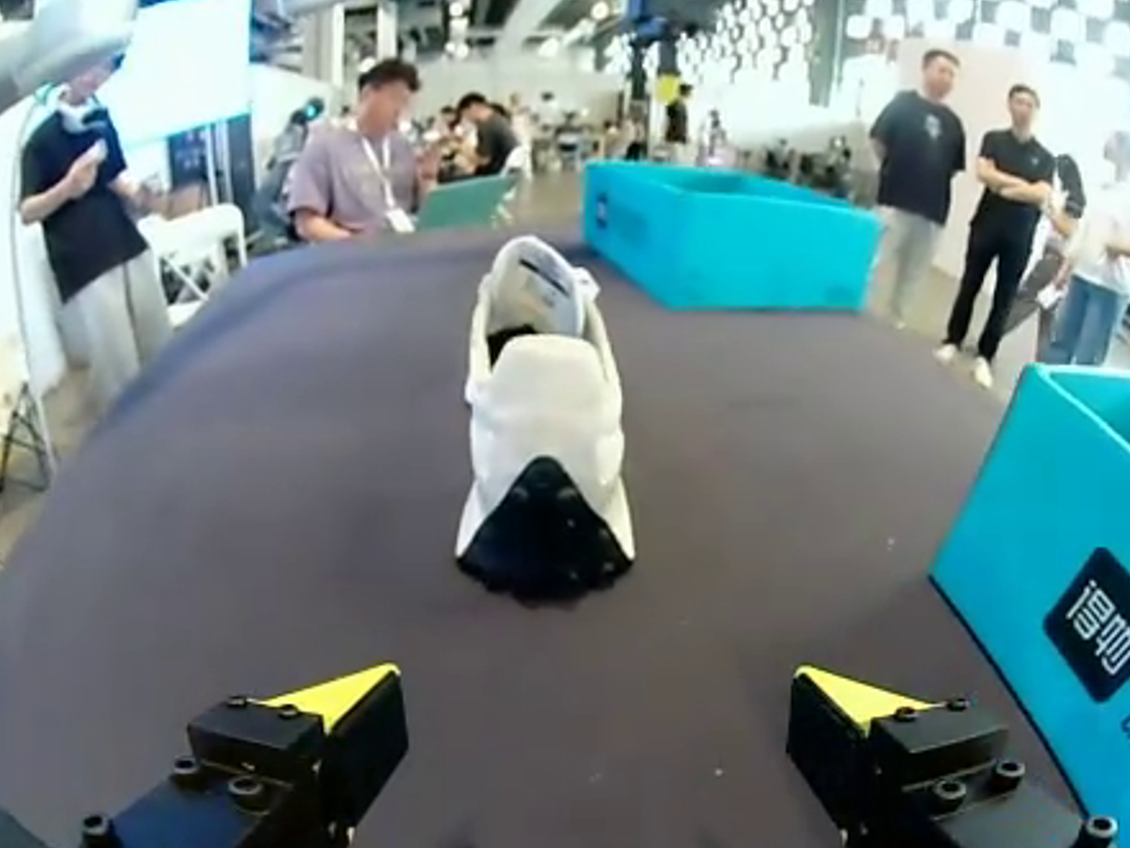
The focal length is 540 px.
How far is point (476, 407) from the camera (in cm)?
24.9
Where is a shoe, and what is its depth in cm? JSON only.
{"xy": [543, 435], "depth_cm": 21.9}
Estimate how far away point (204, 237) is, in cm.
159.8
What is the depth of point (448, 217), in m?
1.347
